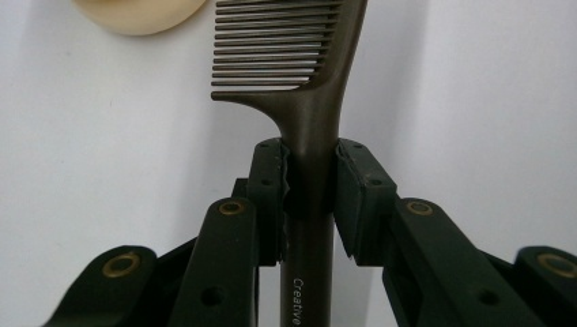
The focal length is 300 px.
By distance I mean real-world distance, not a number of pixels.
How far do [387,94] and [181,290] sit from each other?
141 mm

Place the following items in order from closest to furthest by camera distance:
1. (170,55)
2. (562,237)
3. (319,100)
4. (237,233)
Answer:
(237,233) < (319,100) < (562,237) < (170,55)

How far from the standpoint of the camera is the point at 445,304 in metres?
0.05

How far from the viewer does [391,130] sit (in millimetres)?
155

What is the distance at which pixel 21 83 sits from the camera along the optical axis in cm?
19.7

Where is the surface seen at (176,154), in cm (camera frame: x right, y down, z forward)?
(-6.6, -0.5, 17.2)

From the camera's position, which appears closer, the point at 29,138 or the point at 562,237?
the point at 562,237

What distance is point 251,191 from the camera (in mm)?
77

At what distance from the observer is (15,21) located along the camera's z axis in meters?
0.20

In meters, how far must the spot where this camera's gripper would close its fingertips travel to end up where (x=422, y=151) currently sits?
0.07

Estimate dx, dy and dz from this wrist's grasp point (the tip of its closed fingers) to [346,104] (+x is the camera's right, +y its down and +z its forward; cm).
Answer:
(2.1, -3.4, 4.9)

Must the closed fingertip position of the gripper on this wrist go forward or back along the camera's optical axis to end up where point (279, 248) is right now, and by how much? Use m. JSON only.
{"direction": "back", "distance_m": 0.030}

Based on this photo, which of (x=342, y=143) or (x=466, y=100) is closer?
(x=342, y=143)

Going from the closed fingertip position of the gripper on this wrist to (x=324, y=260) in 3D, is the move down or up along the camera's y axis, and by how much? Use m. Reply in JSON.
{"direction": "down", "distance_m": 0.031}

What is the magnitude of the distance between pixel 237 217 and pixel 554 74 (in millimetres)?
173

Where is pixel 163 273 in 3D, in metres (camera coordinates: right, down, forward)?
(-0.027, 0.024, 0.064)

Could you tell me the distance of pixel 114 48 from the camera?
0.617 ft

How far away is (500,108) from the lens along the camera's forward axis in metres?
0.15

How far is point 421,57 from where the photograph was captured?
0.515 feet

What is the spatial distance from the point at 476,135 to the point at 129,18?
194 millimetres

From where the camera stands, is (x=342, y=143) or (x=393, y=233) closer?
(x=393, y=233)

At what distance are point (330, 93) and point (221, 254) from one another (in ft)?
0.19

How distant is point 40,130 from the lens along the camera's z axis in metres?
0.19

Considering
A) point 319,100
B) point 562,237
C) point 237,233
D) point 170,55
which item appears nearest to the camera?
point 237,233

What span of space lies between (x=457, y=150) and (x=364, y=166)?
0.294 feet

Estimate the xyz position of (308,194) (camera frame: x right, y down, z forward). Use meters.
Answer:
(0.006, 0.010, 0.097)

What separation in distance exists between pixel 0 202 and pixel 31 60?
0.10 m
